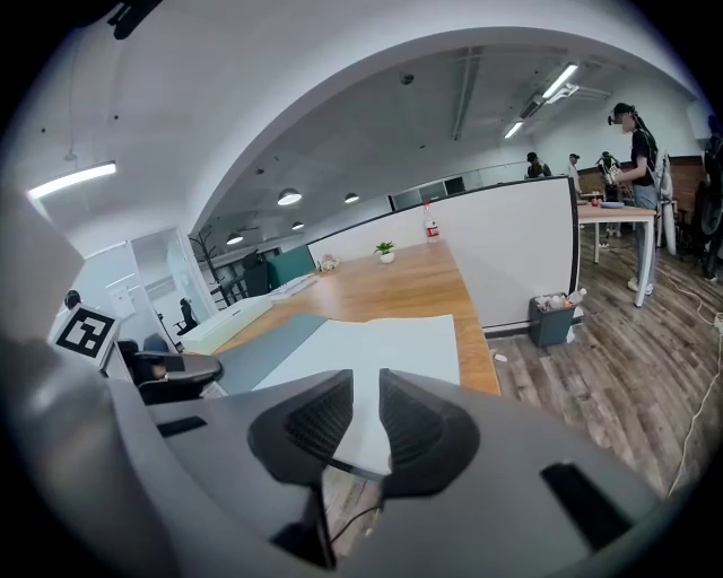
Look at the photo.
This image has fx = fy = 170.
Which sits closer to the camera, the spot at (462, 262) or the spot at (254, 324), in this frame? Tell me briefly.

Going with the spot at (254, 324).

Tell me which of the spot at (364, 128) and the spot at (450, 357) sits nearer to the lens. Answer in a sentence.

The spot at (450, 357) is the nearer one.

How much distance separates the camera from the spot at (255, 311) (cm)? Tell me briefly.

Roughly 57.4 centimeters from the viewpoint.

Find out if the spot at (262, 268) is farther than 70 centimeters from the camera

Yep

distance from camera to the spot at (259, 141) (cm)? Tell me briefly.

Somewhere near 116.0 centimeters.

Kindly provide the distance between the spot at (254, 324) and the spot at (262, 268). In cm, please. Tell me briefly.

Just about 128.2 centimeters.

